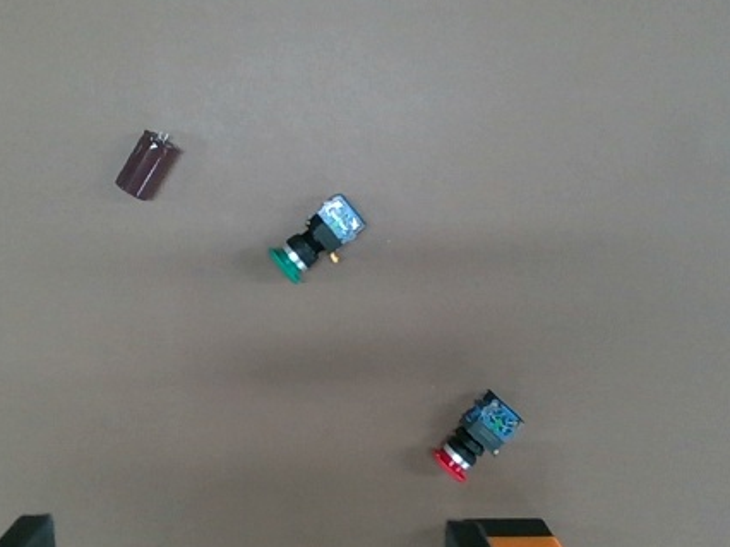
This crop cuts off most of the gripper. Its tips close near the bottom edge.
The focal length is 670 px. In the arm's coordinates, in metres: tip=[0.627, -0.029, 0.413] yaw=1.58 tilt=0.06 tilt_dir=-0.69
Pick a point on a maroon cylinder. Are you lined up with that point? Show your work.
Maroon cylinder: pixel (151, 160)
Where the gripper would land: (299, 284)
Offset right in the picture ≈ -0.116 m
Offset up in the picture ≈ 0.107 m
Picture right, in the arm's axes = (cos(yaw), sin(yaw)) = (cos(1.58), sin(1.58)) = (-0.009, 1.000)
Picture up, in the arm's axes = (-sin(yaw), cos(yaw)) = (-1.000, -0.009)
Move = offset right × picture right + offset up × picture up = -0.116 × (-0.009, 1.000) + 0.107 × (-1.000, -0.009) = (-0.106, -0.117) m
Target = tip + move = (0.627, -0.029) + (-0.106, -0.117) = (0.521, -0.146) m
Length of the move = √((-0.106)² + (-0.117)²) = 0.158 m
Lined up (within 0.02 m)? 0.158 ≥ 0.02, so no
